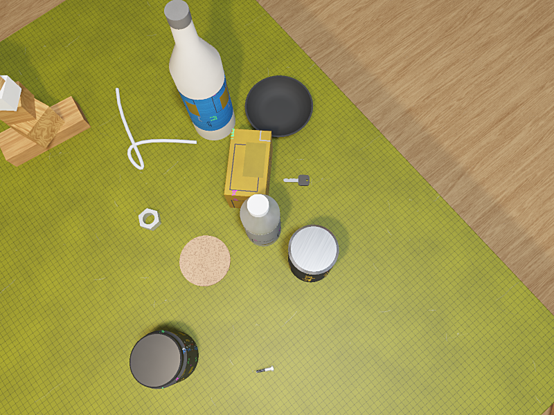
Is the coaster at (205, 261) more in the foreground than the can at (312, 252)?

no

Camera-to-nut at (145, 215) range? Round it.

79 centimetres

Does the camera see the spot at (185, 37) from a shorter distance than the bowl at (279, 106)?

yes

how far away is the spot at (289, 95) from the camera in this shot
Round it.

85 centimetres

